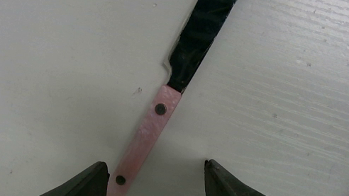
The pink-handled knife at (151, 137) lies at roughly 16 cm from the camera.
